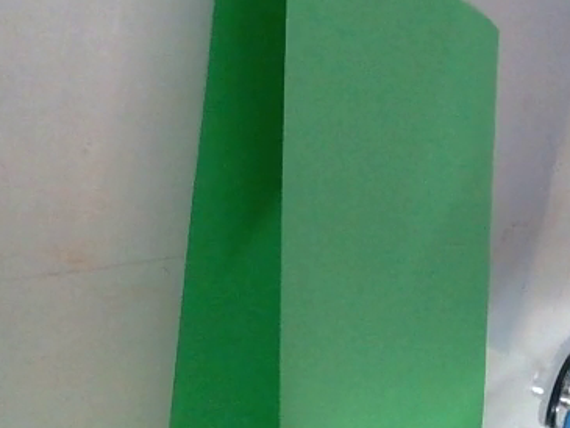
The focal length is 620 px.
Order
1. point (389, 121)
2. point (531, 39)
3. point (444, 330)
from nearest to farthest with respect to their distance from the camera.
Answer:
point (389, 121), point (444, 330), point (531, 39)

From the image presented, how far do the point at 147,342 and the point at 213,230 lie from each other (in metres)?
0.019

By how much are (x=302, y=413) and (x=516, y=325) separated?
0.526 feet

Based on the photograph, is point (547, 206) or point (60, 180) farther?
point (547, 206)

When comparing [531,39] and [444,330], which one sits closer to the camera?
[444,330]

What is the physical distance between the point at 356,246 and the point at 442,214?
4.0cm

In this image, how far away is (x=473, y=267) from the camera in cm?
17.1

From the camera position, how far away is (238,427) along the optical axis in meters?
0.102

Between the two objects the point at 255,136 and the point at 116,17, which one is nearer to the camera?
the point at 116,17

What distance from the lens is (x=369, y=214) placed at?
12.3 cm

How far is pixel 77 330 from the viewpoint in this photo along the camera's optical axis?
0.079 m

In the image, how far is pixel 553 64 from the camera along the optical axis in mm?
202

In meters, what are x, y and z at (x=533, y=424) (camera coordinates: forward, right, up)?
(0.314, 0.132, -0.111)

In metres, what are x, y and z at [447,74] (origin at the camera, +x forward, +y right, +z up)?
(0.141, 0.036, 0.031)

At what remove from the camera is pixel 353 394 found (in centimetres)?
12.5

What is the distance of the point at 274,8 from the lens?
0.094 m

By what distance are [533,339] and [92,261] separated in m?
0.237

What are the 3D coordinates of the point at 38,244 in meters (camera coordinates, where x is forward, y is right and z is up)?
(0.072, -0.029, -0.004)

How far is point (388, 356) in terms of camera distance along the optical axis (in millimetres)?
136

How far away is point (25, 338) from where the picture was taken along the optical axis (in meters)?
0.073

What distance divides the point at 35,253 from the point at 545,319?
10.11 inches

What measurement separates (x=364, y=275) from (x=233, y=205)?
0.130ft

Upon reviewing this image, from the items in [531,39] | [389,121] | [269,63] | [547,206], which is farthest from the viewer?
[547,206]
